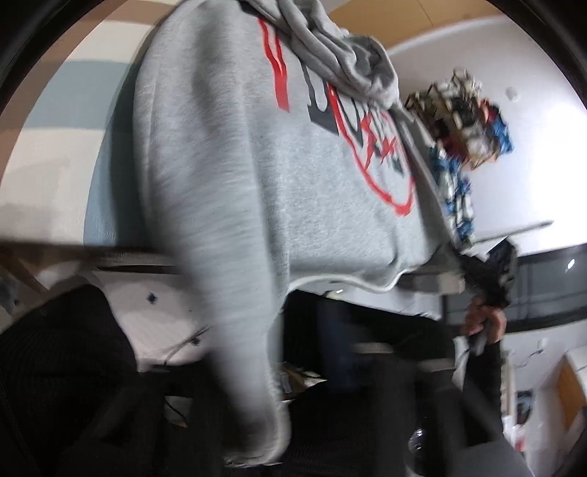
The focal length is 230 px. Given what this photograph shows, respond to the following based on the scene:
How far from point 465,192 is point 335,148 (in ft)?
1.452

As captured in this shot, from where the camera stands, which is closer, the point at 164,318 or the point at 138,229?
the point at 138,229

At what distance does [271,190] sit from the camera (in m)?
0.136

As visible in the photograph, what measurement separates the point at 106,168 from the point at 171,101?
0.047m

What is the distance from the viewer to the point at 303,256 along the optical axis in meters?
0.160

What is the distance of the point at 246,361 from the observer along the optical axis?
7.2 cm

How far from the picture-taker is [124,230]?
3.28 inches

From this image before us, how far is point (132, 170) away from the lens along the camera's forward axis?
0.087m

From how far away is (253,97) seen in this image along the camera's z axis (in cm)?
13.5

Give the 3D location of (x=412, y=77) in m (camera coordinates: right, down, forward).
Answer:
(1.030, -1.505, 1.323)

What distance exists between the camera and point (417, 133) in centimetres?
44.8

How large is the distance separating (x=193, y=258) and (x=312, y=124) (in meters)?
0.165

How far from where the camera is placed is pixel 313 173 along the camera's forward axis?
0.559ft

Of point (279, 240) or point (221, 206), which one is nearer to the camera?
point (221, 206)

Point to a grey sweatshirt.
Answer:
[234,177]

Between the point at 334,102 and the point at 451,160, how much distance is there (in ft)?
1.310

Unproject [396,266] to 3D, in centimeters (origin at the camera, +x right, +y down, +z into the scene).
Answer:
(13.3, 1.9, 27.1)

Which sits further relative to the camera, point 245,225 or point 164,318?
point 164,318
